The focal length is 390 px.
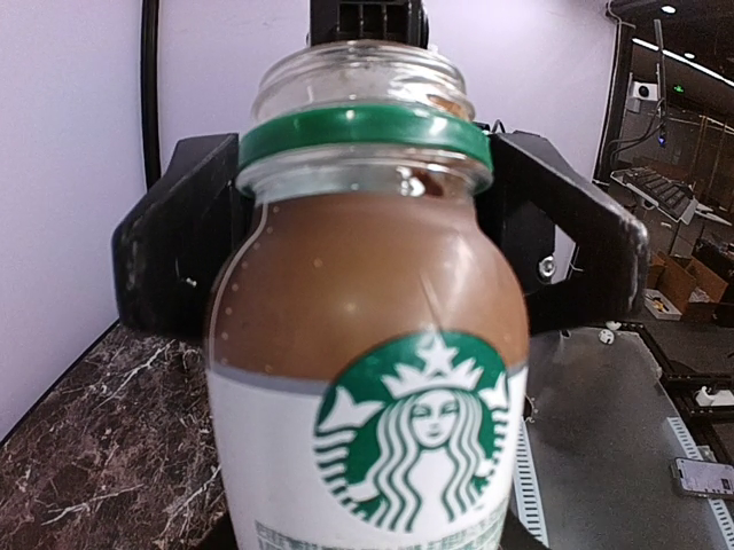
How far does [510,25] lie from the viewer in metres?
0.616

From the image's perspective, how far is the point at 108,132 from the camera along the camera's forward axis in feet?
2.212

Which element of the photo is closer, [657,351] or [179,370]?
[179,370]

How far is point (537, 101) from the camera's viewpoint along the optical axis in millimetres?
676

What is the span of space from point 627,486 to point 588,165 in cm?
62.3

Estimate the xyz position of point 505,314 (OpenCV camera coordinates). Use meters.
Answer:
(0.022, 0.006, 0.055)

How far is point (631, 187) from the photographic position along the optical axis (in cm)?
65.3

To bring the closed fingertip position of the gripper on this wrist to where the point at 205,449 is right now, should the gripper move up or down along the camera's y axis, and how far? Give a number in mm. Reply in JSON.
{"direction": "down", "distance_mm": 200}

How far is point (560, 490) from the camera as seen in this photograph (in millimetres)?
463

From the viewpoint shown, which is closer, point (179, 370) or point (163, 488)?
point (163, 488)

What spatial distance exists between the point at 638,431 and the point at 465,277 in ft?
2.497

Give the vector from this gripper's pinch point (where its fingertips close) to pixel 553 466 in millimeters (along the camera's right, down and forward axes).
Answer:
(298, 239, 412)

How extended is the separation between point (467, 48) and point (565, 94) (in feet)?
0.720

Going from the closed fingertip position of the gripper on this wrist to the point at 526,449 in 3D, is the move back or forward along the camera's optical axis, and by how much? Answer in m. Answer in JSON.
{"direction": "forward", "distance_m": 0.447}

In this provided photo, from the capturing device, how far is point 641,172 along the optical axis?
0.687 metres

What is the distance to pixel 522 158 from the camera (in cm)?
8.7

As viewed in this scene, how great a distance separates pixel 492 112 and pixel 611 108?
0.260 meters

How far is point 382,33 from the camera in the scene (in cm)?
11.0

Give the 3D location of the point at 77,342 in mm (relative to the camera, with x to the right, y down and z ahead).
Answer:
(-570, 134, 653)

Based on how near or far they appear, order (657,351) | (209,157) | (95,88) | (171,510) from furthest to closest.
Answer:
1. (657,351)
2. (95,88)
3. (171,510)
4. (209,157)

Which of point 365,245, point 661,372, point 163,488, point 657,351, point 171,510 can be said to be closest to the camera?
point 365,245

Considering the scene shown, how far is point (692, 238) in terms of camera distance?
2.764m

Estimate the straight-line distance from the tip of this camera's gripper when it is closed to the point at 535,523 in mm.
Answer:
491

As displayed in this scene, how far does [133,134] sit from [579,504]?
110.7cm

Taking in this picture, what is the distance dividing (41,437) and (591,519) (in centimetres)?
84.3

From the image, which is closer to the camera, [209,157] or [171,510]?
[209,157]

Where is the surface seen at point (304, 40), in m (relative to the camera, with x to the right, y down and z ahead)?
(-0.108, -0.477, 0.696)
